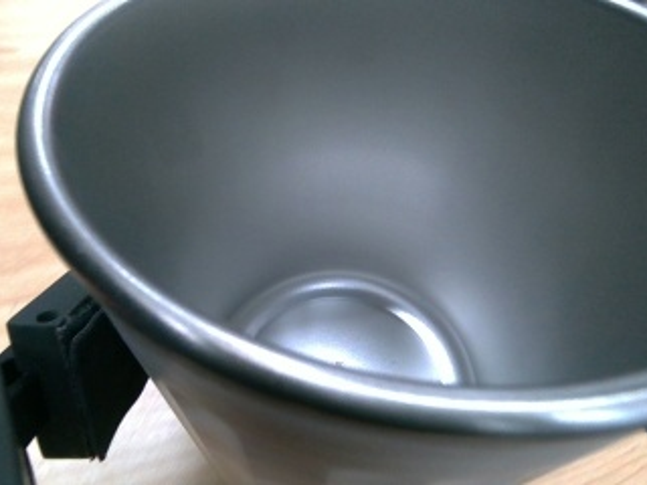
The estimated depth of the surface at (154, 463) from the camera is 13 cm.
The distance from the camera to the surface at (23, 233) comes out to 17 cm.
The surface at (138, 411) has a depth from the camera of 14 cm.
